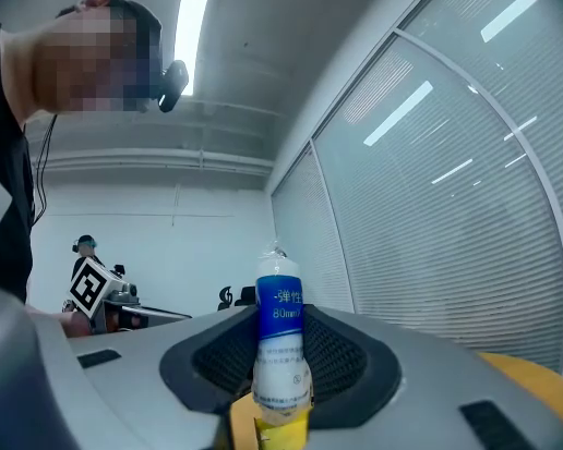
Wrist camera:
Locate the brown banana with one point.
I can't spot any brown banana.

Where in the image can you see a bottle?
(x=279, y=350)

